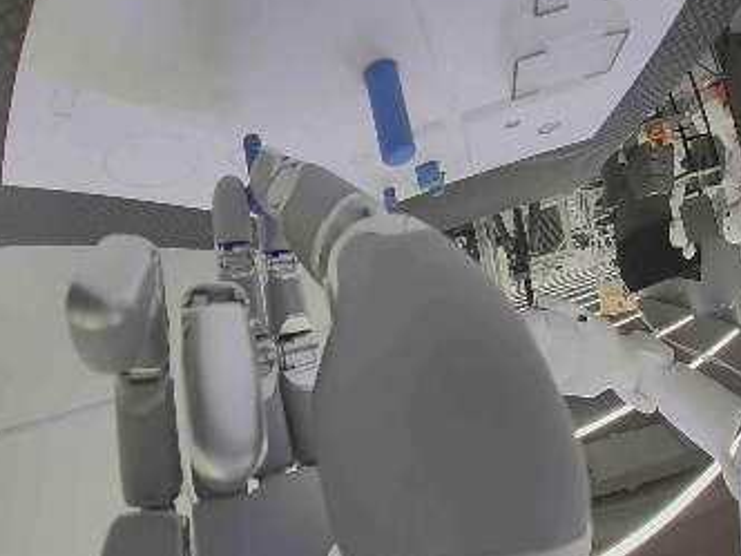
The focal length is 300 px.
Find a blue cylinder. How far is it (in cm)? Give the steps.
Position in the image: (380, 79)
Opposite edges: (378, 60), (400, 163)
Size in the image = sqrt((400 - 378)^2 + (163 - 60)^2) = 105 px
Actual size ≈ 4.7 cm
Depth = focal length * actual size / size in the image = 300 * 4.7 / 105 = 13.4 cm
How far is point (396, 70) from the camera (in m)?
0.135
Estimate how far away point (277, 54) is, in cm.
12.3
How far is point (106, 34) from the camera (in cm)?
7.9
